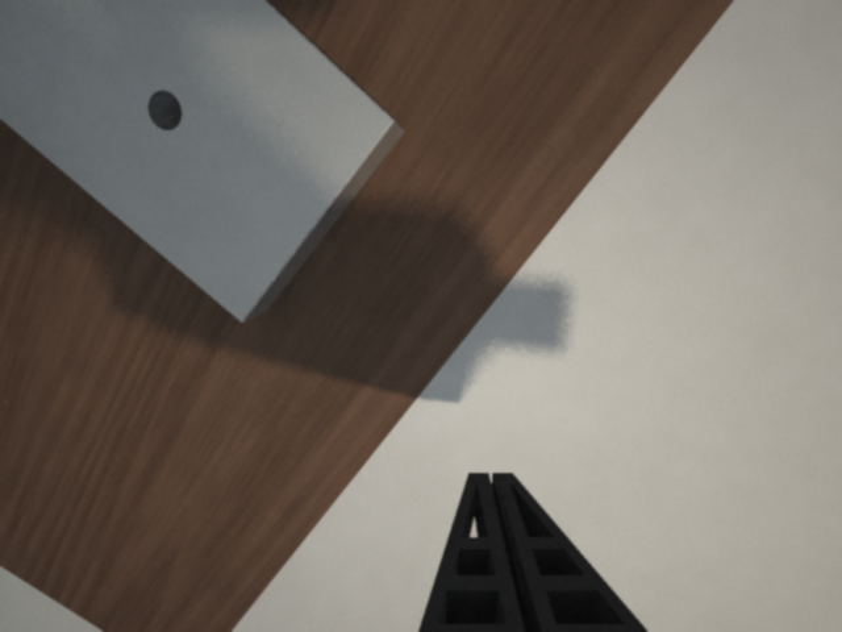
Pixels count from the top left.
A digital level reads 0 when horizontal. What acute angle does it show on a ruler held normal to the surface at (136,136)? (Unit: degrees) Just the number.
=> 90
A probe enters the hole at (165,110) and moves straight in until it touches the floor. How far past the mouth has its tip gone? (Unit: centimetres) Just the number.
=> 1.0
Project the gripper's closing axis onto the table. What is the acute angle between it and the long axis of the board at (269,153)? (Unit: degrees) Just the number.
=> 41
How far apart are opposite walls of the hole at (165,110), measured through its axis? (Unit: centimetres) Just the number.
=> 1.0
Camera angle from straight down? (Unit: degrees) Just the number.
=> 17
